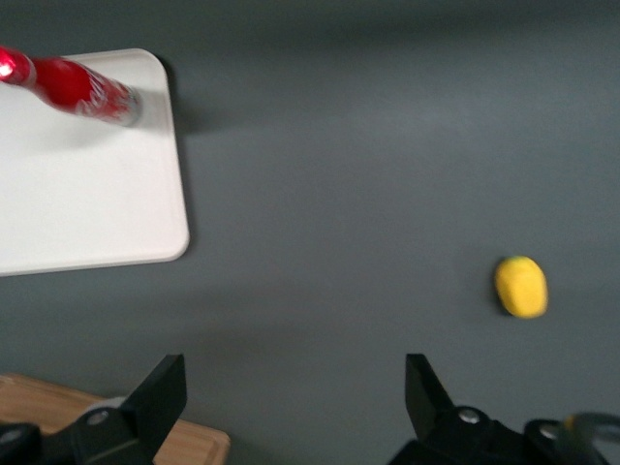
Query: Which sits closer to the camera, the spot at [531, 81] or the spot at [83, 111], in this frame?
Result: The spot at [83, 111]
Query: distance camera the spot at [249, 282]
Measure in centimeters.
Result: 50.4 cm
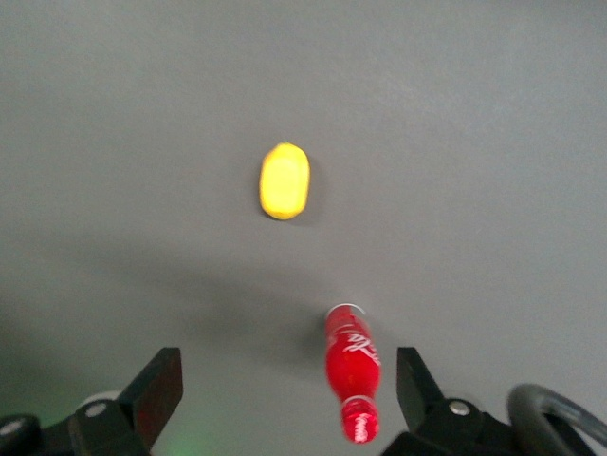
Query: Which sits closer to the camera, the spot at [239, 378] or the spot at [396, 48], in this frame?
Result: The spot at [396, 48]
Query: distance camera the spot at [45, 292]
Measure in centimeters.
Result: 44.4 cm
